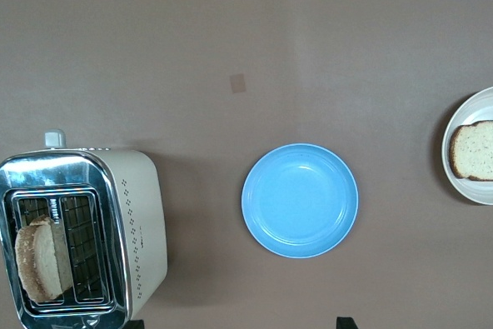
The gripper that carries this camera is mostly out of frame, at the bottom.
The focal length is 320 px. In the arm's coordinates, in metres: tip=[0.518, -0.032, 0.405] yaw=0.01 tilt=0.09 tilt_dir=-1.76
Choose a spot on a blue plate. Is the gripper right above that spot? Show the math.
Blue plate: pixel (300, 194)
Spot straight below the gripper: (261, 196)
Gap right in the picture: about 0.067 m
Gap up in the picture: about 0.002 m
Picture right, in the arm's axes = (cos(yaw), sin(yaw)) = (cos(0.01), sin(0.01)) = (1.000, 0.010)
Picture up, in the arm's axes = (-sin(yaw), cos(yaw)) = (-0.010, 1.000)
Move = gap right * picture right + gap up * picture up = 0.067 * (1.000, 0.010) + 0.002 * (-0.010, 1.000) = (0.067, 0.003) m
Goal = tip + move = (0.518, -0.032) + (0.067, 0.003) = (0.585, -0.029) m
Length of the move = sqrt(0.067^2 + 0.003^2) = 0.067 m
Lined up (within 0.02 m)? 0.067 >= 0.02, so no
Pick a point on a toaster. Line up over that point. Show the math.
Toaster: pixel (100, 192)
Spot straight below the gripper: (261, 196)
Gap right in the picture: about -0.193 m
Gap up in the picture: about 0.036 m
Picture right, in the arm's axes = (cos(yaw), sin(yaw)) = (cos(0.01), sin(0.01)) = (1.000, 0.010)
Picture up, in the arm's axes = (-sin(yaw), cos(yaw)) = (-0.010, 1.000)
Move = gap right * picture right + gap up * picture up = -0.193 * (1.000, 0.010) + 0.036 * (-0.010, 1.000) = (-0.193, 0.034) m
Goal = tip + move = (0.518, -0.032) + (-0.193, 0.034) = (0.325, 0.002) m
Length of the move = sqrt((-0.193)^2 + 0.034^2) = 0.196 m
Already lined up (within 0.02 m)? 0.196 >= 0.02, so no
